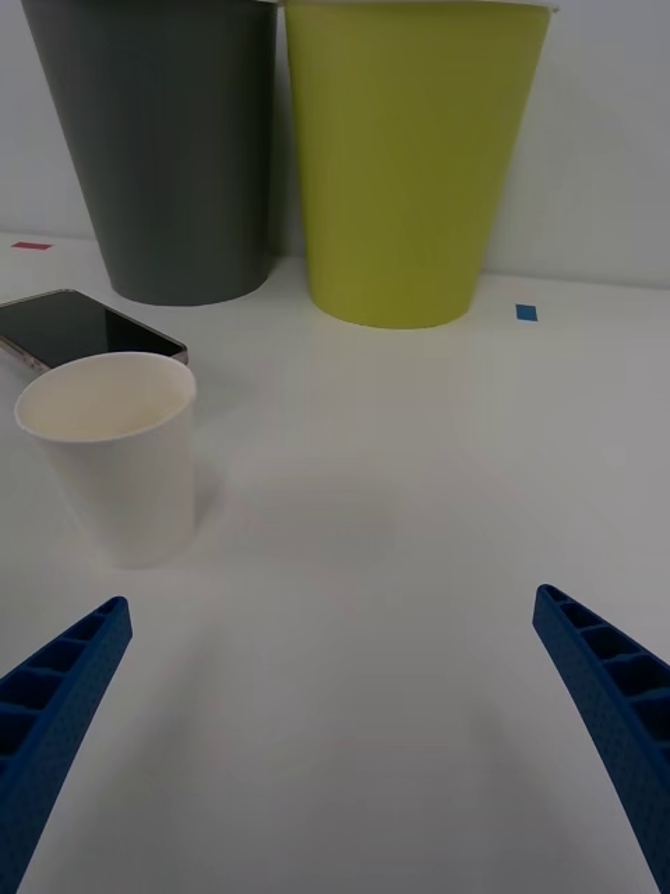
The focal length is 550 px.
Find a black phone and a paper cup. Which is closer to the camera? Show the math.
Black phone: at (41, 333), depth ≈ 37.3 cm
Paper cup: at (122, 444), depth ≈ 20.7 cm
Comparison: 20.7 < 37.3
Closer to the camera: paper cup
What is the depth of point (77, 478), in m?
0.216
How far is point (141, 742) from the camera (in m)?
0.197
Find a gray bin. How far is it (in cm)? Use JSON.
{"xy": [168, 134], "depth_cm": 41.2}
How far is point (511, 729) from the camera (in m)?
0.205
